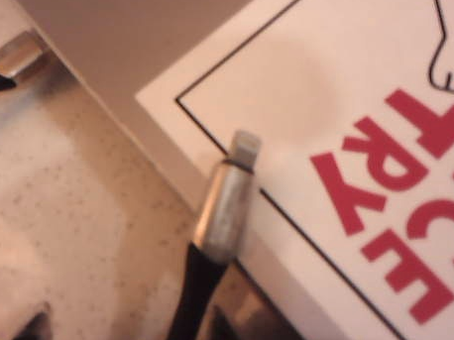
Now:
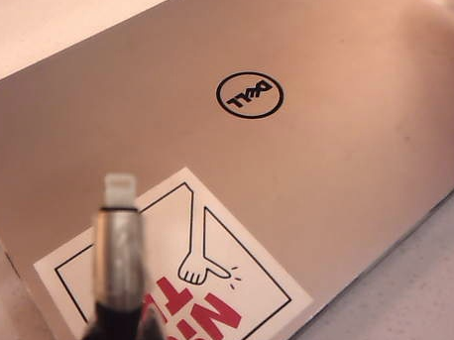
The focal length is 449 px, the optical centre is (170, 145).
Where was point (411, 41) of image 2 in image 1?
out of view
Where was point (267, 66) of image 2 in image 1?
out of view
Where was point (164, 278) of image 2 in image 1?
[399, 90]
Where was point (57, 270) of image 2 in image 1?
[179, 100]
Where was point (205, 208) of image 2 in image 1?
out of view
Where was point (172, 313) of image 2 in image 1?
[438, 155]
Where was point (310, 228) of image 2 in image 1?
out of view
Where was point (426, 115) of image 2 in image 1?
out of view
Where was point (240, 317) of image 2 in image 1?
out of view
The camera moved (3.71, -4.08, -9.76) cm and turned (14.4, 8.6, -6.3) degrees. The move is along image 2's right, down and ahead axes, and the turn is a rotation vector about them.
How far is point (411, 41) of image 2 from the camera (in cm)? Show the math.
In image 1: out of view, so can't triangulate
Depth by eye ≈ 29.5 cm
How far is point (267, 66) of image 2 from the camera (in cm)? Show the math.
In image 1: out of view, so can't triangulate
Depth by eye ≈ 28.6 cm
